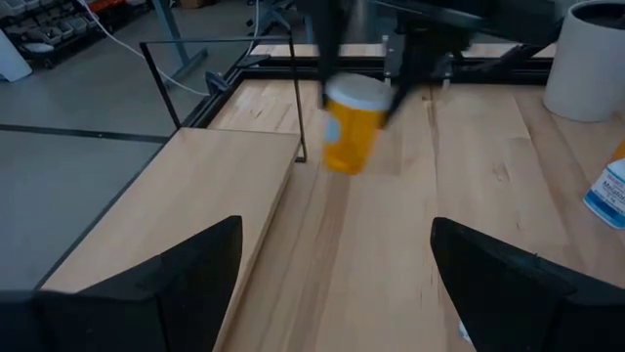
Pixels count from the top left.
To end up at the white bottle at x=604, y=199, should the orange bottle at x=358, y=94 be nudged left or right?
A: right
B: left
A
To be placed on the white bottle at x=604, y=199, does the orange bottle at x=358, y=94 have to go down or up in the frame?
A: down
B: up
A
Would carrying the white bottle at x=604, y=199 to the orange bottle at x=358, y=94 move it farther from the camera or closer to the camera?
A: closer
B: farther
A
